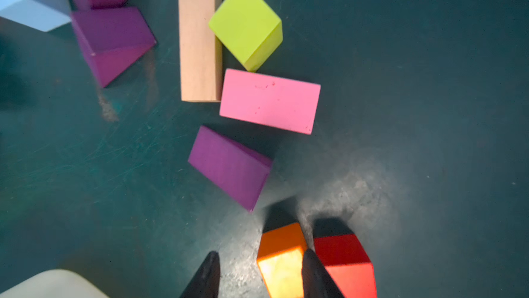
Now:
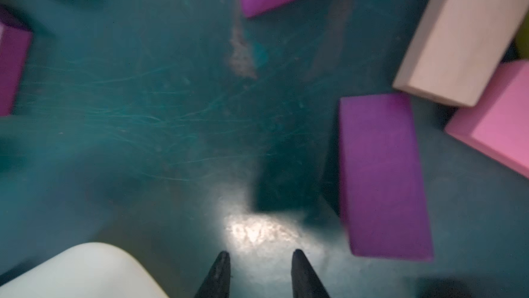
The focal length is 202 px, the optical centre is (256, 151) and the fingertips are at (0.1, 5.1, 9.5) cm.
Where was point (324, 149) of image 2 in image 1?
[170, 149]
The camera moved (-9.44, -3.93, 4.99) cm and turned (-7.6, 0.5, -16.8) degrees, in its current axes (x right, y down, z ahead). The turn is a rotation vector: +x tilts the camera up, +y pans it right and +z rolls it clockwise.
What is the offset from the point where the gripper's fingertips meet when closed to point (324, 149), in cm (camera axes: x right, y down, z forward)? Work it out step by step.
Same point in image 1: (170, 149)
Lens distortion: small
Corrected for the turn = (170, 149) rotated by (7.6, -0.5, 16.8) degrees = (175, 97)
Shift in x = 175 - 324 = -149 px
Pixels from centre = 175 - 256 = -81 px
Depth = (focal length * move right - pixels from centre * move ahead) / shift = (202 * (-9.44) - (-81) * 4.99) / (-149) = (-1906.88 - (-404.19)) / (-149) = -1502.69 / (-149) = 10.1 cm
Right of the camera = (x - centre x) * depth / focal length = (324 - 256) * 10.1 / 202 = 3.4 cm
Down from the camera = (y - centre y) * depth / focal length = (149 - 151) * 10.1 / 202 = -0.1 cm
From the fingertips = (right, down, depth) - fingertips = (3.4, -0.1, 10.1) - (0.1, 5.1, 9.5) = (3.3, -5.2, 0.6) cm
Between the fingers? no
